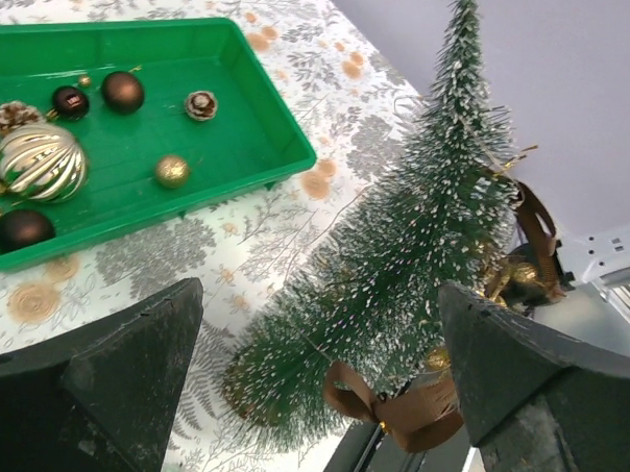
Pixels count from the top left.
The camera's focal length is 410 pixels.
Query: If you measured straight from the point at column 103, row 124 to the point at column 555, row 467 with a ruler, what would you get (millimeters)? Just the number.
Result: 533
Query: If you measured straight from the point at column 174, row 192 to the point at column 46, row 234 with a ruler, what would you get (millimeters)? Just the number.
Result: 146
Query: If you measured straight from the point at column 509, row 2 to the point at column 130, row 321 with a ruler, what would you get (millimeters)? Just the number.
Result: 796
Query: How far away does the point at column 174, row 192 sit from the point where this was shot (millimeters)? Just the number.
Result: 489
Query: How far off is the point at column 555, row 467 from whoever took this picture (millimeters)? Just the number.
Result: 75
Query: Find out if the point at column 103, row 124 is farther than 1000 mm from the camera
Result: No.
